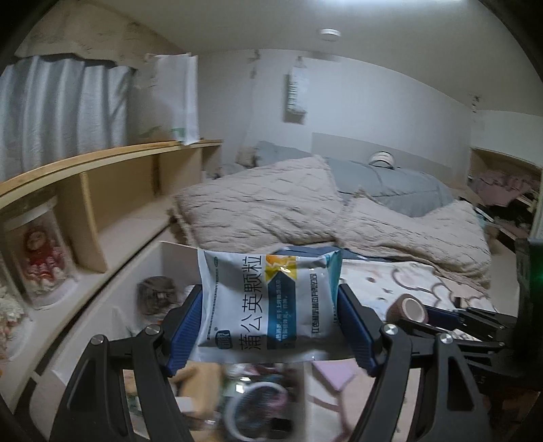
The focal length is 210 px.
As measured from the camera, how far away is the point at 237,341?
0.096 m

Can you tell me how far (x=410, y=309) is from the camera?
0.159m

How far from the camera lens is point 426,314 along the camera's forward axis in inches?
6.07

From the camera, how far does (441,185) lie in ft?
2.949

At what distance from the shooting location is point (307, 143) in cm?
118.9

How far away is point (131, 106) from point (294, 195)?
0.804m

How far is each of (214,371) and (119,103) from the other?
0.973 meters

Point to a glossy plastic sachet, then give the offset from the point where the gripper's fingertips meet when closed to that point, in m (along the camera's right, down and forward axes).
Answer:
[268,303], offset (0.000, 0.002, -0.024)

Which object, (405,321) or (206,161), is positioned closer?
(405,321)

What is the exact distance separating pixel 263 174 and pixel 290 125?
570mm

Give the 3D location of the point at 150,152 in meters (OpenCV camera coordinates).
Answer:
(-0.364, -0.250, 0.533)

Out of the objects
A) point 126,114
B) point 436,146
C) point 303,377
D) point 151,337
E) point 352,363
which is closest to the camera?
point 151,337

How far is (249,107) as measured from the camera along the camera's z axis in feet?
3.661

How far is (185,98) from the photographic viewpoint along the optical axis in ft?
1.998

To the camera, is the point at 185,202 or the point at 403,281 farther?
the point at 185,202

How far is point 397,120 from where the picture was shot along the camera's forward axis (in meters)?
1.045

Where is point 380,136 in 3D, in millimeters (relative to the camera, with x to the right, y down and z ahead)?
(727, -630, 1112)

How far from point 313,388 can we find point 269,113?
130.6 cm
